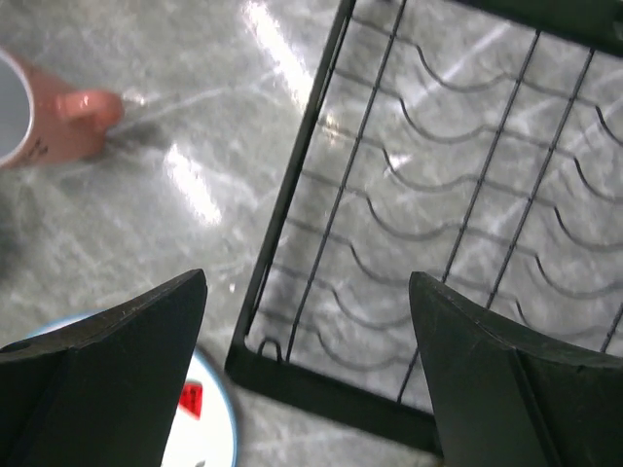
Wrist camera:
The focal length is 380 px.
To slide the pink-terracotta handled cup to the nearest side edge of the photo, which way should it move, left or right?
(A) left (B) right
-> (A)
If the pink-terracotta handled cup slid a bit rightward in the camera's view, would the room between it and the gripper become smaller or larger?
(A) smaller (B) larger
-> (A)
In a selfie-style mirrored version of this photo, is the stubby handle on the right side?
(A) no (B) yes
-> (B)
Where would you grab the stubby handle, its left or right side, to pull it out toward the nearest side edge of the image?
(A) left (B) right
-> (A)
